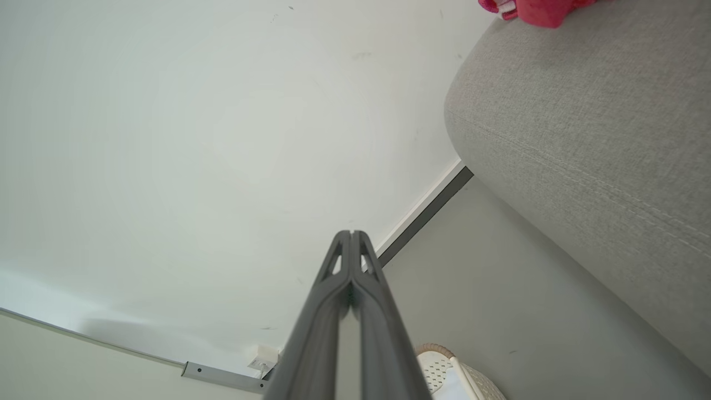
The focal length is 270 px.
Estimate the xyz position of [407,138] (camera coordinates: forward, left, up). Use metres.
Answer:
(0.671, -0.133, 0.208)

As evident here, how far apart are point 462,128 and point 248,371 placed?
119.3 cm

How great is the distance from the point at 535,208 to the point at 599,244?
74 millimetres

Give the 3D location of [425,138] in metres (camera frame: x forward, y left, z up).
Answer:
(0.674, -0.180, 0.211)

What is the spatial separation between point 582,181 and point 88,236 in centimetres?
104.7

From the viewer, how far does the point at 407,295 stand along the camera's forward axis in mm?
749

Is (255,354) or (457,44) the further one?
(255,354)

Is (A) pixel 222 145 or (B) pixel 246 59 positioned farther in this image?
(A) pixel 222 145

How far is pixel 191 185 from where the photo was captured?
67.6cm

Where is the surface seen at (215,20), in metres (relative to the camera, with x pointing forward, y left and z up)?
(0.505, 0.267, 0.391)

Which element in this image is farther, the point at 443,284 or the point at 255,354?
the point at 255,354

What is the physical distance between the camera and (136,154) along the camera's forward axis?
0.621m

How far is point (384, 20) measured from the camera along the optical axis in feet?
1.749

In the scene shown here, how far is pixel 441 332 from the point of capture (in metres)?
0.606

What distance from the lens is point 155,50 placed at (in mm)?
519

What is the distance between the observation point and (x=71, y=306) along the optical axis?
83.5 centimetres

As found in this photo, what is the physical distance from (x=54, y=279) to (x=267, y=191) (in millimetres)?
734

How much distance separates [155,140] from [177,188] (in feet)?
0.402

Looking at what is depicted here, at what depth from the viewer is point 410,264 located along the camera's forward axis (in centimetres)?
79.8

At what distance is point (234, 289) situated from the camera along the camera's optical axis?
0.872 m

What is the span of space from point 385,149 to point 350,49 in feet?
0.768

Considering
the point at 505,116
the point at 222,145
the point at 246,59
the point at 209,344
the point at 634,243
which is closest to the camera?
the point at 634,243

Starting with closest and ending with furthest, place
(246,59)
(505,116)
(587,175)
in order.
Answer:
(587,175)
(505,116)
(246,59)
